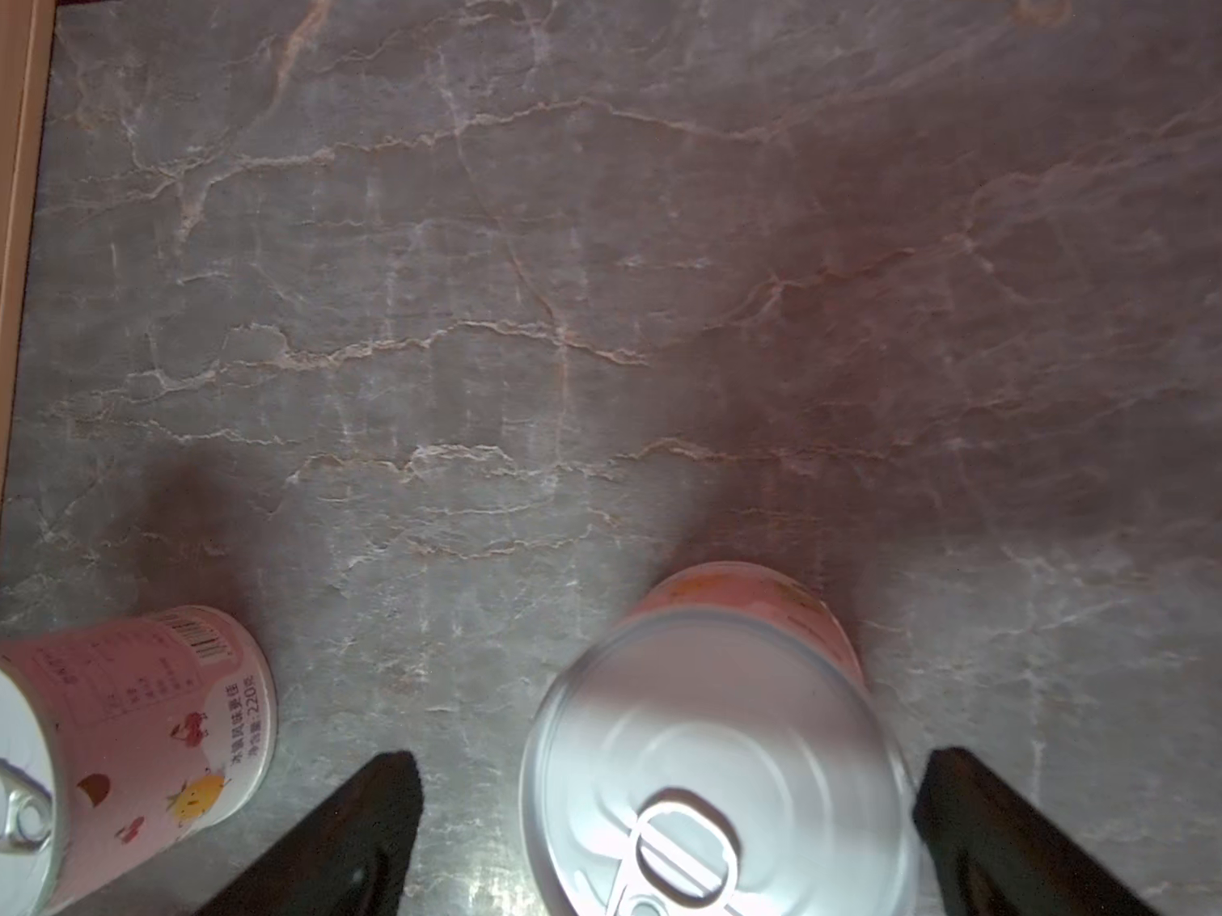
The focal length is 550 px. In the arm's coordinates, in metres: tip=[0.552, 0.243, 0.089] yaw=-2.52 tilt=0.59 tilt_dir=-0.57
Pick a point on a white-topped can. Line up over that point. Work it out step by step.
White-topped can: at (721, 843)
Spot straight below the gripper: (675, 762)
Gap right in the image ≈ 0.009 m
Gap up in the image ≈ -0.014 m
Image right, in the arm's axes = (cos(yaw), sin(yaw)) = (cos(-2.52), sin(-2.52)) = (-0.813, -0.582)
Image up, in the arm's axes = (-sin(yaw), cos(yaw)) = (0.582, -0.813)
Move = gap right × image right + gap up × image up = 0.009 × (-0.813, -0.582) + (-0.014) × (0.582, -0.813) = (-0.015, 0.006) m
Goal = tip + move = (0.552, 0.243) + (-0.015, 0.006) = (0.537, 0.249) m
Length of the move = √((-0.015)² + 0.006²) = 0.016 m
Lined up before moving (within 0.02 m)? 0.016 < 0.02, so yes
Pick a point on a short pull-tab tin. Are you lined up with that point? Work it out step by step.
Short pull-tab tin: at (651, 911)
Spot straight below the gripper: (675, 762)
Gap right in the image ≈ -0.005 m
Gap up in the image ≈ -0.028 m
Image right, in the arm's axes = (cos(yaw), sin(yaw)) = (cos(-2.52), sin(-2.52)) = (-0.813, -0.582)
Image up, in the arm's axes = (-sin(yaw), cos(yaw)) = (0.582, -0.813)
Move = gap right × image right + gap up × image up = -0.005 × (-0.813, -0.582) + (-0.028) × (0.582, -0.813) = (-0.012, 0.026) m
Goal = tip + move = (0.552, 0.243) + (-0.012, 0.026) = (0.540, 0.269) m
Length of the move = √((-0.012)² + 0.026²) = 0.029 m
Lined up (within 0.02 m)? 0.029 ≥ 0.02, so no
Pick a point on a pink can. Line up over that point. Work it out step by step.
Pink can: at (90, 742)
Spot straight below the gripper: (675, 762)
Gap right in the image ≈ -0.158 m
Gap up in the image ≈ -0.012 m (as if seen from straight overhead; perspective puts the point's pixel above the landing spot)
Image right, in the arm's axes = (cos(yaw), sin(yaw)) = (cos(-2.52), sin(-2.52)) = (-0.813, -0.582)
Image up, in the arm's axes = (-sin(yaw), cos(yaw)) = (0.582, -0.813)
Move = gap right × image right + gap up × image up = -0.158 × (-0.813, -0.582) + (-0.012) × (0.582, -0.813) = (0.121, 0.102) m
Goal = tip + move = (0.552, 0.243) + (0.121, 0.102) = (0.673, 0.345) m
Length of the move = √(0.121² + 0.102²) = 0.158 m
Lined up before moving (within 0.02 m)? 0.158 ≥ 0.02, so no
